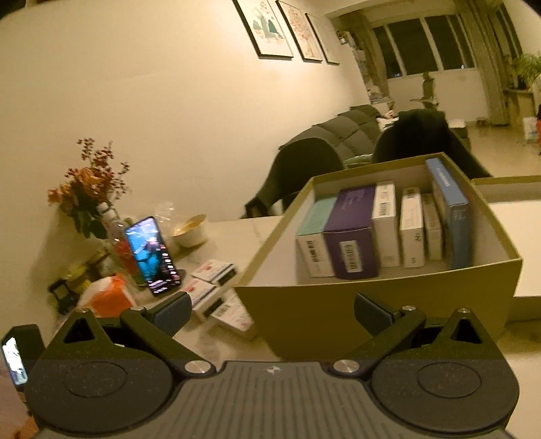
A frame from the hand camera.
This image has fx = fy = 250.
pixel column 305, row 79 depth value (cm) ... 184.5
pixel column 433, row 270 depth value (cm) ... 28.3
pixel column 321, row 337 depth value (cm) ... 21.1
